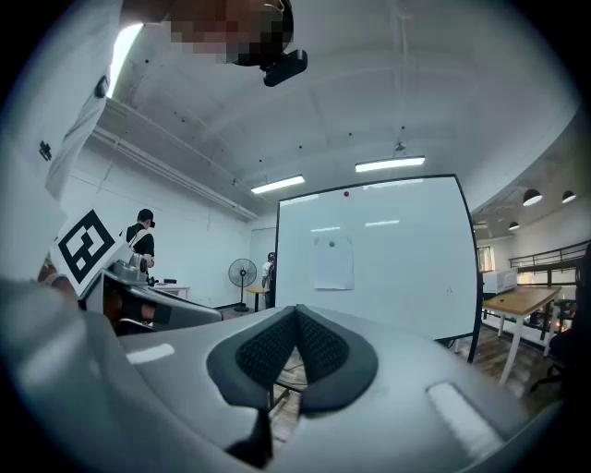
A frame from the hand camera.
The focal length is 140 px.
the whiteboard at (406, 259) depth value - 1.8ft.
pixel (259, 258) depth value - 12.4ft.
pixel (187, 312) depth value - 0.4ft.
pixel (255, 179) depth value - 12.3ft.
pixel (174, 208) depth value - 7.8ft.
